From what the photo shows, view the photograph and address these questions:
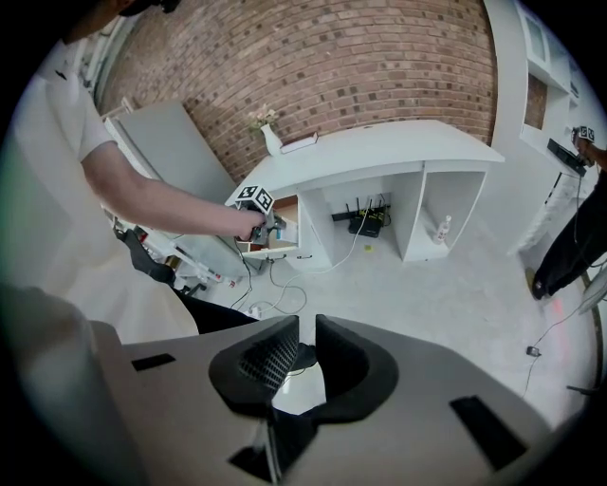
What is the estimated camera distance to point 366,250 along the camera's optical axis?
3.339 ft

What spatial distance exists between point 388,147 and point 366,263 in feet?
2.362

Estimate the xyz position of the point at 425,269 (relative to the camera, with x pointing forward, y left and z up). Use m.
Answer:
(0.780, -0.749, -0.137)

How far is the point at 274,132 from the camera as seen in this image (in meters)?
0.769

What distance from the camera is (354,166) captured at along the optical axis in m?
0.425

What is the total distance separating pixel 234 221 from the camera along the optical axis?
335mm

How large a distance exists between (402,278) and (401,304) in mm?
166

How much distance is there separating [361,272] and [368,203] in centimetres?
54.6

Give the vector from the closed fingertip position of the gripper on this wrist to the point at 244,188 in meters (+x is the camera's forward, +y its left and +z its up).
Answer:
(0.282, 0.188, 0.230)

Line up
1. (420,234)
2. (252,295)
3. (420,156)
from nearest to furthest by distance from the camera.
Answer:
1. (420,156)
2. (420,234)
3. (252,295)

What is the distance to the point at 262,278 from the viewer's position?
1187 millimetres

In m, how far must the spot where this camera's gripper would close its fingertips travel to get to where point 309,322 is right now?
0.858

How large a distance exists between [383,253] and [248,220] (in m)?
0.912

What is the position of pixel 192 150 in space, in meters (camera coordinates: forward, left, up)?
(0.647, 0.738, 0.611)

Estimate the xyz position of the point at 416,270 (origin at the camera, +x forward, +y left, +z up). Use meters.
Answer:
(0.800, -0.693, -0.143)

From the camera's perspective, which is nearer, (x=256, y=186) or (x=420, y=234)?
(x=256, y=186)

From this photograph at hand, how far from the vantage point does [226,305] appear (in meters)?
1.149

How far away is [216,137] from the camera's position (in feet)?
2.516

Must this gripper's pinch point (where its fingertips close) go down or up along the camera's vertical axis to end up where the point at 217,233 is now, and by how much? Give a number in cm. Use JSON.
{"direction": "up", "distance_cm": 9.0}

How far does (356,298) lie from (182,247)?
1359 millimetres

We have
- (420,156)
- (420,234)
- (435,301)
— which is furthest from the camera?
(420,234)

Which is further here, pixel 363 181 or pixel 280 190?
pixel 363 181

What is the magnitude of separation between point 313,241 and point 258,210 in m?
0.454

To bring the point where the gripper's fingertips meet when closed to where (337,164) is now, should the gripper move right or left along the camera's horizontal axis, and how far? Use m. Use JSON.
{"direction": "right", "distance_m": 0.105}

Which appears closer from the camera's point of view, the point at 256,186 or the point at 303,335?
the point at 256,186

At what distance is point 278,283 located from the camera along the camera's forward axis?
1.107 meters

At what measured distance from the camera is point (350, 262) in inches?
39.55
